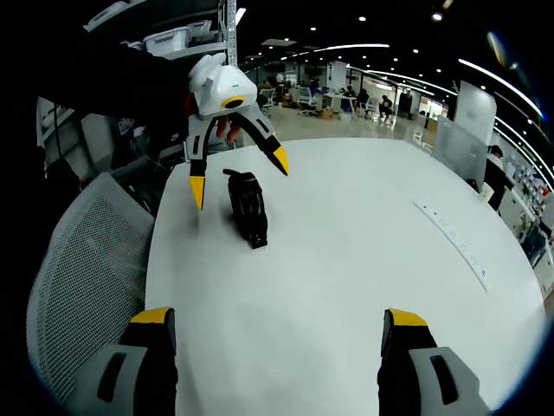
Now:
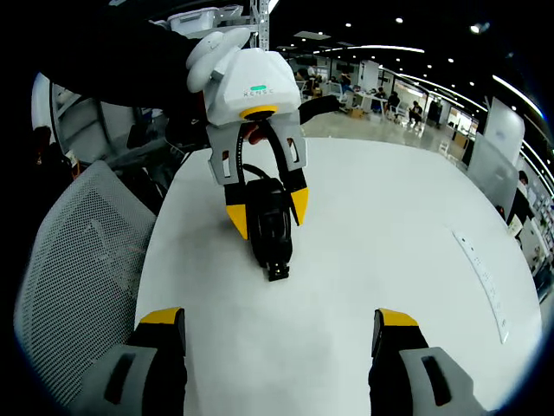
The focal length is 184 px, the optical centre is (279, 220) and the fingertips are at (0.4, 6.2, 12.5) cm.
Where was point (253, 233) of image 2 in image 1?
[236, 211]
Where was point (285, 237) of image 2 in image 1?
[260, 211]
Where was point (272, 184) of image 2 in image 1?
[246, 175]
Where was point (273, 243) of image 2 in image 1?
[252, 216]
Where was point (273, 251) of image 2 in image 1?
[252, 224]
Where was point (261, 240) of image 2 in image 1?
[243, 217]
